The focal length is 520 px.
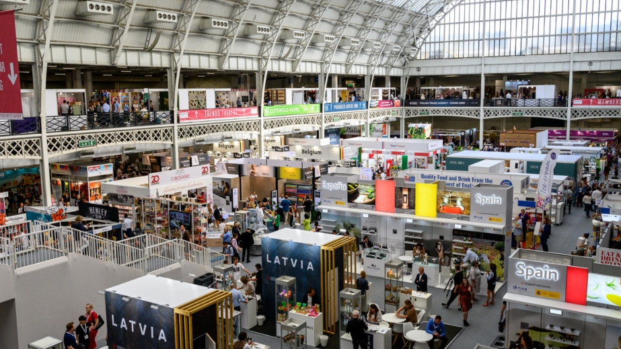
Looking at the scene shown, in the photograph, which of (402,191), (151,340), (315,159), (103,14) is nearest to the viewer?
(151,340)

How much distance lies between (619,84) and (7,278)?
48.1 m

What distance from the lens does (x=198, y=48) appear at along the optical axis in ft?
86.5

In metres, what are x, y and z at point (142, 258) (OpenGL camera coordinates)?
(-4.16, -2.09, -12.85)

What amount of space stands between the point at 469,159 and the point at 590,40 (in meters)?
21.1

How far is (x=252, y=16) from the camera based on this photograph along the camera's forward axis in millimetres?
27560

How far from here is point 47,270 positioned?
11.0m

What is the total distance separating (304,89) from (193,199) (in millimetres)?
17709

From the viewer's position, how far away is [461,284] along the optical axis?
12725mm

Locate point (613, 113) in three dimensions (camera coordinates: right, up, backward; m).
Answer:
(22.48, 4.49, -39.11)

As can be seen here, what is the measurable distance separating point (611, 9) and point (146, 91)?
3452 cm

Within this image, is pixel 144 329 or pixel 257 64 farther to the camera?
pixel 257 64

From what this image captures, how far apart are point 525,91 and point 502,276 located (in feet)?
102

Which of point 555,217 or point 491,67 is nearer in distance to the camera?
point 555,217

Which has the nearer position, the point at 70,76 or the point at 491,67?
the point at 70,76

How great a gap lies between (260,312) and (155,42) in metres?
15.4

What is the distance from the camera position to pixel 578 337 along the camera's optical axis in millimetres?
10097

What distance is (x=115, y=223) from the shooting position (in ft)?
53.5

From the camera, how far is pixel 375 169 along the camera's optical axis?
1235 inches

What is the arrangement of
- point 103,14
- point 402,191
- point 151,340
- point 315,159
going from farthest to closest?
point 315,159 > point 103,14 > point 402,191 > point 151,340

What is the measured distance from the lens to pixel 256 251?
18810mm

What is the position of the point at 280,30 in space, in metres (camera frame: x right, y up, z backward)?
(-1.75, 8.30, -29.92)

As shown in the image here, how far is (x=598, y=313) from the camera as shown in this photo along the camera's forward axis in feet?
31.9
